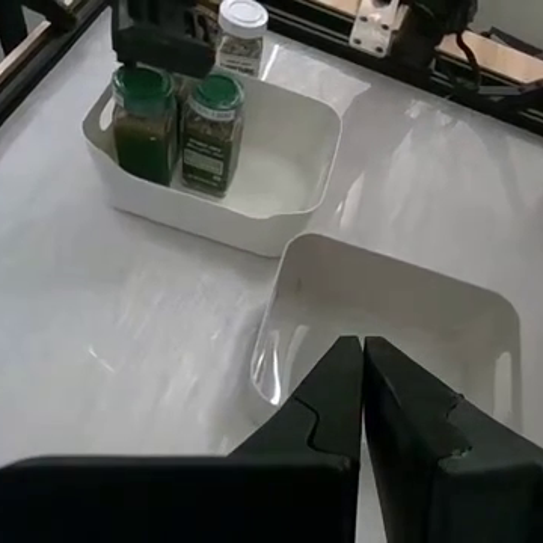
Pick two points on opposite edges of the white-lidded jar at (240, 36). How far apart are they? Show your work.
True span ≈ 3.8 cm
Edge pixels: (221, 33), (263, 40)
Span in the image = √((263 - 221)² + (40 - 33)²) = 43 px
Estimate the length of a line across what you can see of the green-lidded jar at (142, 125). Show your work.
True span ≈ 4.7 cm
Edge pixels: (113, 126), (175, 125)
Span in the image = √((175 - 113)² + (126 - 125)²) = 62 px
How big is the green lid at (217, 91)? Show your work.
True span ≈ 3.4 cm
Edge pixels: (200, 83), (240, 103)
Span in the image = √((240 - 200)² + (103 - 83)²) = 45 px
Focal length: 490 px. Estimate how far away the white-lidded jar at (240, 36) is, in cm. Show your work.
Distance = focal length × true span / span in the image = 490 × 3.8 / 43 = 43.3 cm
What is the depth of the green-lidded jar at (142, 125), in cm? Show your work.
Distance = focal length × true span / span in the image = 490 × 4.7 / 62 = 37.1 cm
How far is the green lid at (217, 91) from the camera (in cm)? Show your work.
Distance = focal length × true span / span in the image = 490 × 3.4 / 45 = 37.0 cm
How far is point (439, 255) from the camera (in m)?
0.503
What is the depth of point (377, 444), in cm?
8.7
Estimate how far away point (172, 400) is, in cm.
36.5
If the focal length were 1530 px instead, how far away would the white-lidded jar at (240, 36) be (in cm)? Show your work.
Distance = focal length × true span / span in the image = 1530 × 3.8 / 43 = 135.2 cm
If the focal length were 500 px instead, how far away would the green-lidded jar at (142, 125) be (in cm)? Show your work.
Distance = focal length × true span / span in the image = 500 × 4.7 / 62 = 37.9 cm
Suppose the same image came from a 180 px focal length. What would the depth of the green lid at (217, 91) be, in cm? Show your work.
Distance = focal length × true span / span in the image = 180 × 3.4 / 45 = 13.6 cm
